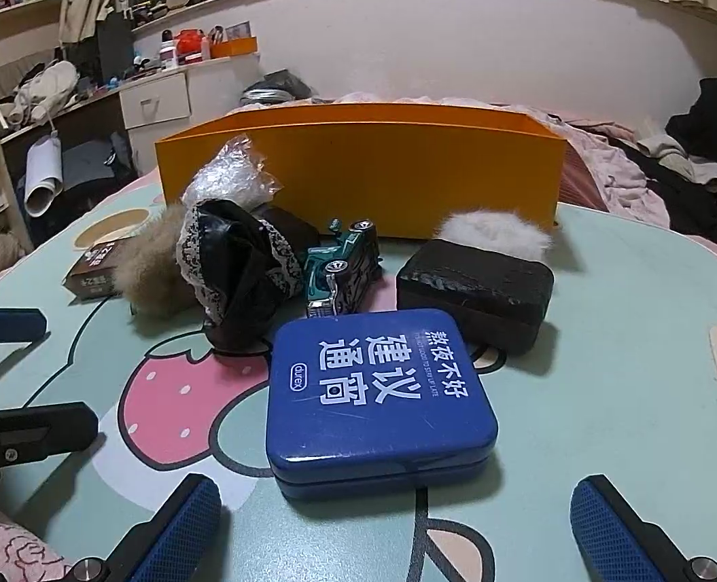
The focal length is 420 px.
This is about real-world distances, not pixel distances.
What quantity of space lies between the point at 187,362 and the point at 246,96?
148.7cm

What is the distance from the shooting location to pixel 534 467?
110 mm

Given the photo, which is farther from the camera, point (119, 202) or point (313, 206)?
point (119, 202)

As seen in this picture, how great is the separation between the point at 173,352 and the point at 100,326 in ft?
0.201

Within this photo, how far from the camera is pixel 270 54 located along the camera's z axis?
4.677 ft

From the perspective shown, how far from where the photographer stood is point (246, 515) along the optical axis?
0.102 m

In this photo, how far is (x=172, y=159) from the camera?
9.22 inches

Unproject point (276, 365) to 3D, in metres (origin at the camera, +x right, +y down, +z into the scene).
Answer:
(-0.025, 0.022, 0.126)

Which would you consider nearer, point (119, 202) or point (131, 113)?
point (119, 202)

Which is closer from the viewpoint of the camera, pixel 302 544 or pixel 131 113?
pixel 302 544

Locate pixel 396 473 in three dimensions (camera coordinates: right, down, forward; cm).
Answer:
(0.9, 4.6, 10.0)

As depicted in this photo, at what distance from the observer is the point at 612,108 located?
3.546ft

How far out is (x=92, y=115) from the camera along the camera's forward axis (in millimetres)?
1477

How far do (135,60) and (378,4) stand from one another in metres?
1.154

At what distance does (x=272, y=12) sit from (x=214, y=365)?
1.635 m

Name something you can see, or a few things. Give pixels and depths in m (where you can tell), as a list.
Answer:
- black case (475, 296): 0.145 m
- fluff ball (495, 231): 0.190 m
- blue tin (379, 393): 0.112 m
- lace cloth (236, 271)
- orange box (397, 177): 0.210 m
- toy car (341, 265): 0.161 m

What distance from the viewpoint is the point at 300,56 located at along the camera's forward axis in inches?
55.14

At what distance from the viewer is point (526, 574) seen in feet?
0.265
